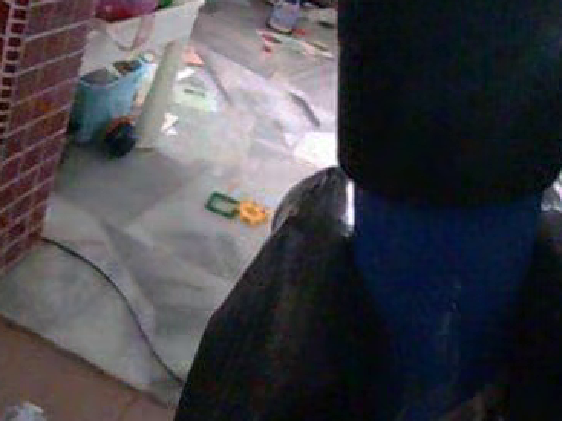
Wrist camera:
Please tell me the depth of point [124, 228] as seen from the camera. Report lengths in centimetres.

129.9 centimetres

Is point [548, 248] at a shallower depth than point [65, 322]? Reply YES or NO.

YES

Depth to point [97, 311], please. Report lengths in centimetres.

112.0 centimetres

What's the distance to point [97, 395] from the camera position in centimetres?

100.5 centimetres

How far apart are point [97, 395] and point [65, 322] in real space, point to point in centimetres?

14.6 centimetres

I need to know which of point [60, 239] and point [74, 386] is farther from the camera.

point [60, 239]

